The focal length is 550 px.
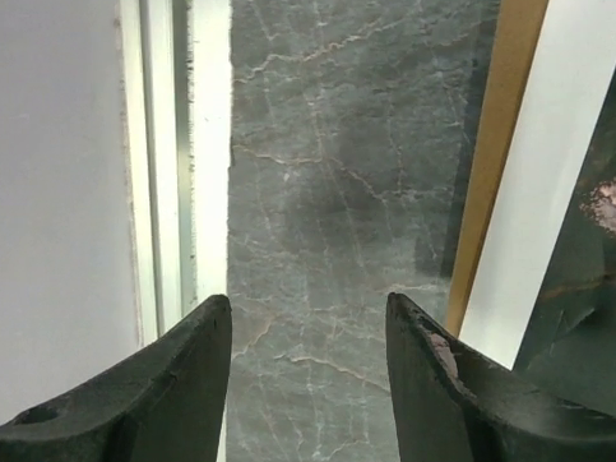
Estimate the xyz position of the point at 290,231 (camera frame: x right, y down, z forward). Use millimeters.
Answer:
(-6, 0, 175)

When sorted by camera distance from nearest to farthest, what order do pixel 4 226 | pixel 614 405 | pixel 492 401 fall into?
1. pixel 492 401
2. pixel 614 405
3. pixel 4 226

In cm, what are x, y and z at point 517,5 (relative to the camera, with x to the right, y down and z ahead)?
(4.7, -5.0, 12.2)

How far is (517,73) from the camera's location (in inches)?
5.02

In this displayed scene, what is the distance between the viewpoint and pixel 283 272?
0.183 m

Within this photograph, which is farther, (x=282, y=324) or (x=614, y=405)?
(x=282, y=324)

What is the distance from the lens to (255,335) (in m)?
0.199

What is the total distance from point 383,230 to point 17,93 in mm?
143

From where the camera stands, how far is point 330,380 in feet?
0.629

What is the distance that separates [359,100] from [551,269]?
6.7cm

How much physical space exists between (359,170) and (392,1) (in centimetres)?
4.5

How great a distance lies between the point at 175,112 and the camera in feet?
0.660

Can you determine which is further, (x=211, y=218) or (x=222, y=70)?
(x=211, y=218)

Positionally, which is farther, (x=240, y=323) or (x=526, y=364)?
(x=240, y=323)

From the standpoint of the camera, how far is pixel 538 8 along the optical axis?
0.121 meters

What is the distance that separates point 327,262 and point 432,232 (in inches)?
1.42

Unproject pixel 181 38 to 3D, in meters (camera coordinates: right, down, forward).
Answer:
(-0.042, -0.064, 0.184)

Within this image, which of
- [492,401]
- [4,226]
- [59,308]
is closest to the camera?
[492,401]

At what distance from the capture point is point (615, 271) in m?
0.134

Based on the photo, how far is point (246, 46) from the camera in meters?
0.158

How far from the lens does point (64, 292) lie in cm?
24.7

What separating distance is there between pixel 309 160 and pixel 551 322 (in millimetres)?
81

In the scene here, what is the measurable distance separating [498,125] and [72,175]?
178 mm
